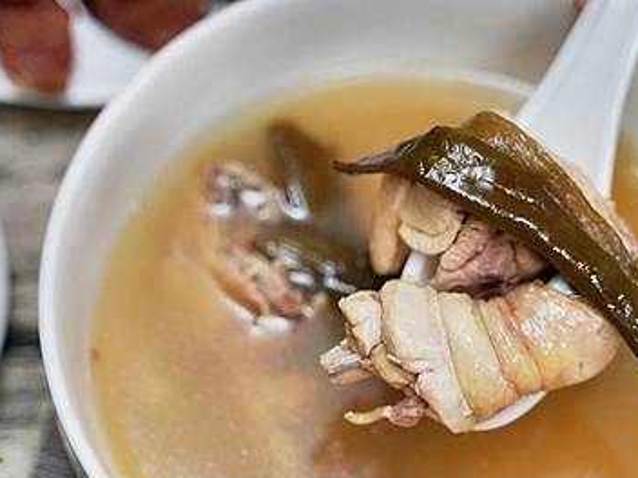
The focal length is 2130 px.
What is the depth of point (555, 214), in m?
0.501
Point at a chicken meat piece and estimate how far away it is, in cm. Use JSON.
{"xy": [466, 348], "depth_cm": 49.2}
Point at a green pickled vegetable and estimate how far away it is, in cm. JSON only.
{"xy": [535, 218], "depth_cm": 50.0}
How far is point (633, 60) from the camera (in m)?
0.539
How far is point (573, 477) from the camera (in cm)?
53.3
